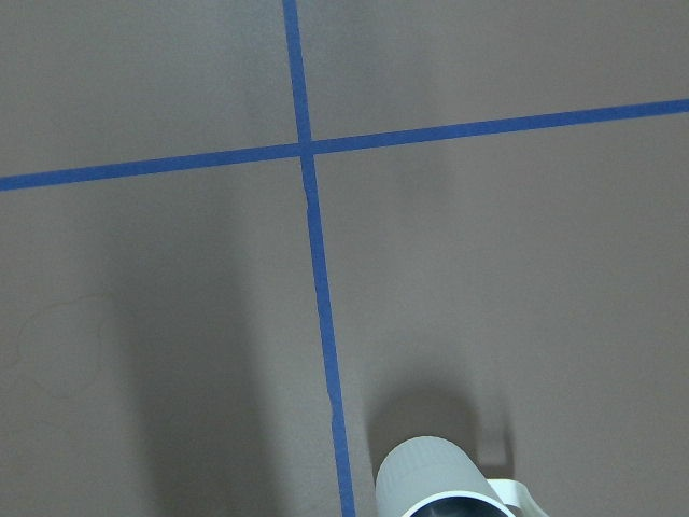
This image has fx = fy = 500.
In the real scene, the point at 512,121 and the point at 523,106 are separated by 1.4 cm, point to point.
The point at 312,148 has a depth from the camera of 37.0 cm.
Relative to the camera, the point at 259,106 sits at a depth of 37.0 cm.
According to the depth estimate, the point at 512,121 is 37.3 cm from the camera.
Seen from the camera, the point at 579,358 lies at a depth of 37.5 cm.
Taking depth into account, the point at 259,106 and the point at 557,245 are 24.6 cm apart.
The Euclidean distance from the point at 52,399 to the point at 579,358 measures 39.5 cm.
